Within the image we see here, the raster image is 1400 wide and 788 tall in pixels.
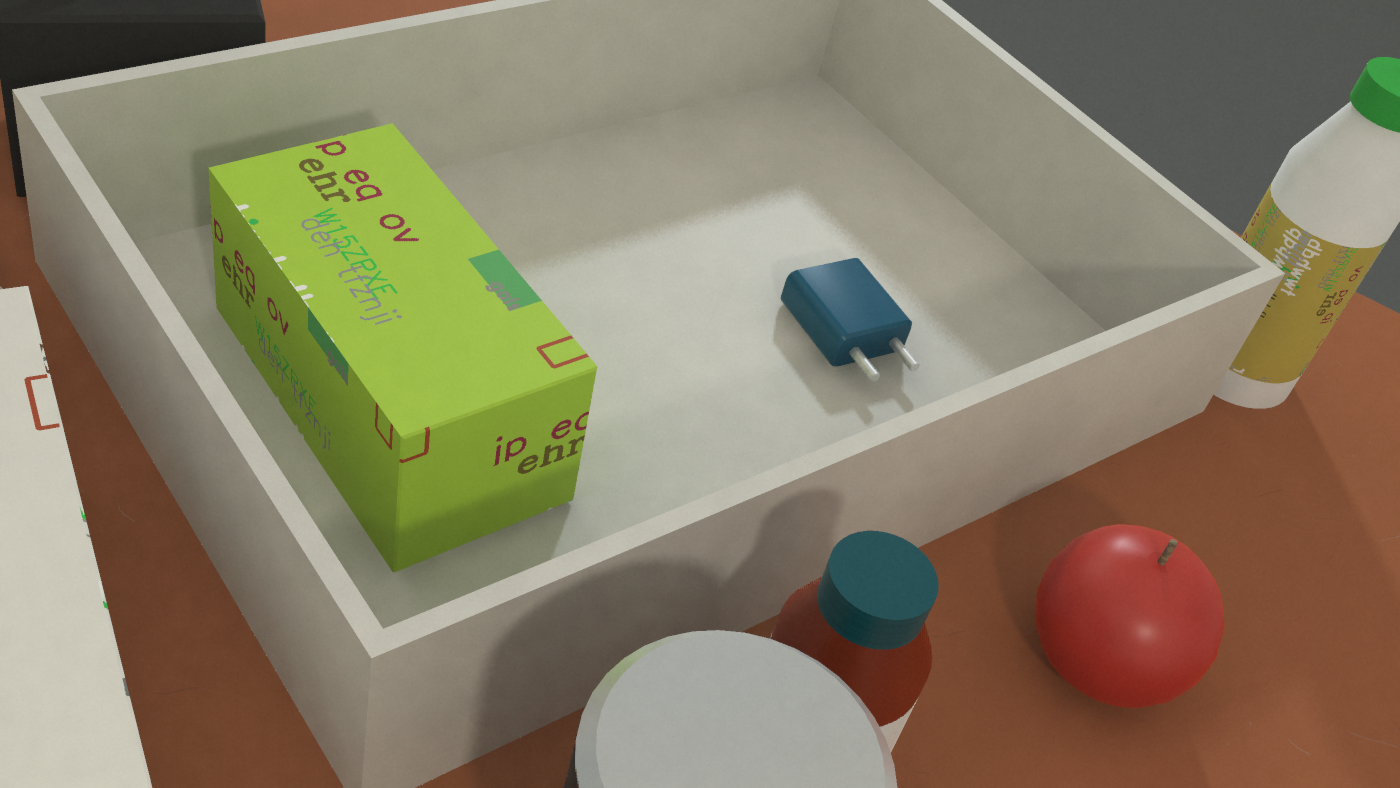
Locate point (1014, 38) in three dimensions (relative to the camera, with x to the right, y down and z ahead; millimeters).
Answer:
(531, -600, 2612)

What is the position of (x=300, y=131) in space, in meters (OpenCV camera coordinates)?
(-0.153, -0.101, 0.593)

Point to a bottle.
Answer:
(1321, 234)

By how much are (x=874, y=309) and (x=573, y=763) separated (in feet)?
1.005

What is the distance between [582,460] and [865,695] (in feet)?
0.554

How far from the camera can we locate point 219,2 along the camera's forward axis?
56.9 cm

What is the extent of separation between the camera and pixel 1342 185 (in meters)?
0.573

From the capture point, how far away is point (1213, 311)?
22.37 inches

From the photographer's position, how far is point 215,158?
578 millimetres

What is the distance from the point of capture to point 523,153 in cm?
66.8

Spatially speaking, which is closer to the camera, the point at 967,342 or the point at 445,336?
the point at 445,336

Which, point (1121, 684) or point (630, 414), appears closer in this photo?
point (1121, 684)

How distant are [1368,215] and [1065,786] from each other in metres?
0.247

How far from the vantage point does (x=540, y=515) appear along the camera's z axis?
20.67 inches

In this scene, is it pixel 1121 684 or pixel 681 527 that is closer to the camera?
pixel 681 527

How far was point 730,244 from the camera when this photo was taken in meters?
0.651

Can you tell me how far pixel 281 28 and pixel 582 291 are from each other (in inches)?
8.41

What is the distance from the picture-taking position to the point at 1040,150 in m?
0.658
